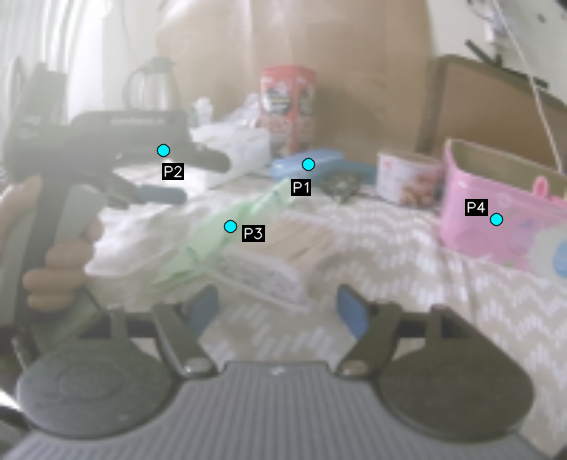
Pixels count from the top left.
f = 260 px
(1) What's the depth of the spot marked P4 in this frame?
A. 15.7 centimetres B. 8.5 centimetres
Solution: A. 15.7 centimetres
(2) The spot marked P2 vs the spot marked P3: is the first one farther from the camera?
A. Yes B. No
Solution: B. No
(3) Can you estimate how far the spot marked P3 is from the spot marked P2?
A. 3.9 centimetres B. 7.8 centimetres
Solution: B. 7.8 centimetres
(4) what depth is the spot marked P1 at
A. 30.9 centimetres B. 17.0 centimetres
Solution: A. 30.9 centimetres
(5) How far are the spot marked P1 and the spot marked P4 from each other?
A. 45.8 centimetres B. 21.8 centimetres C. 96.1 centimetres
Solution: B. 21.8 centimetres
